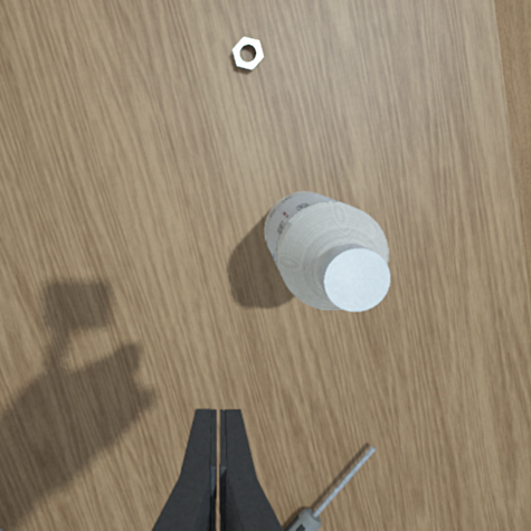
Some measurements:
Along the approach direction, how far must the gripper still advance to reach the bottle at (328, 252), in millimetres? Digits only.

112

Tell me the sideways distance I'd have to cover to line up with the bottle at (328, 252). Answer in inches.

right: 2.1

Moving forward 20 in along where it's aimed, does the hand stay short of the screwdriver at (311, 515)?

No.

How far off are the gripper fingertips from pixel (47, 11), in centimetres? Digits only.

34.1

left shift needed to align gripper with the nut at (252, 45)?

No.

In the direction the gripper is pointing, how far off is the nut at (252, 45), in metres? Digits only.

0.241

